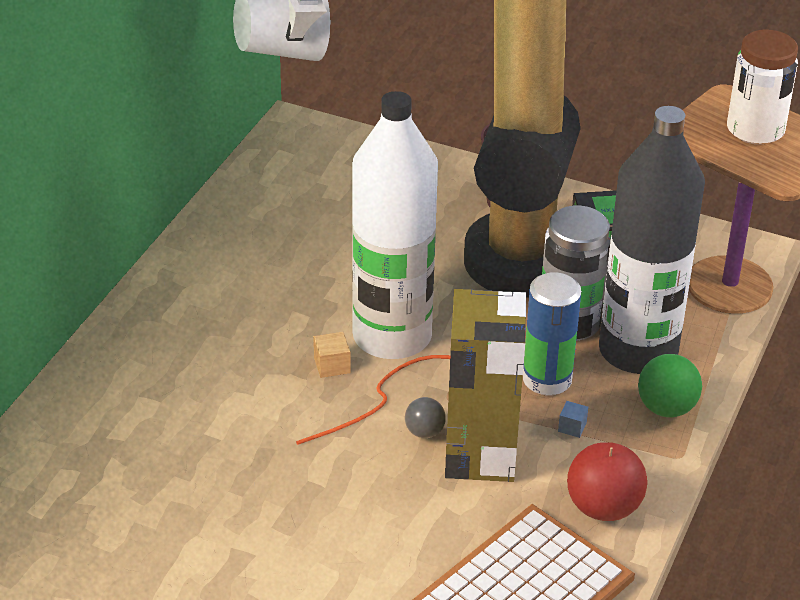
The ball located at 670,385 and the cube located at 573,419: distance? 0.3 ft
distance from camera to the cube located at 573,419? 6.3 ft
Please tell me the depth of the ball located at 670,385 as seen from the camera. 6.2 ft
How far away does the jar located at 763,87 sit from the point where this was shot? 6.3 ft
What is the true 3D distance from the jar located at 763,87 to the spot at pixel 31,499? 2.8 ft
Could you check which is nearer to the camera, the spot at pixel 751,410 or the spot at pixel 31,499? the spot at pixel 31,499
